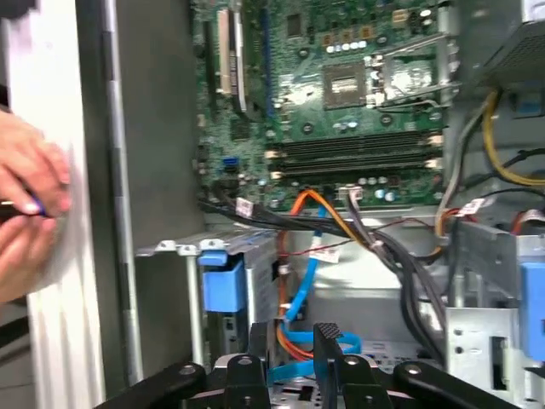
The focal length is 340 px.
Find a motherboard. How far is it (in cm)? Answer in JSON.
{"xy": [324, 95], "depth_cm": 33.4}
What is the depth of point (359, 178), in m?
0.322
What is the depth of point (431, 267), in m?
0.288
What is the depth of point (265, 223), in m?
0.292
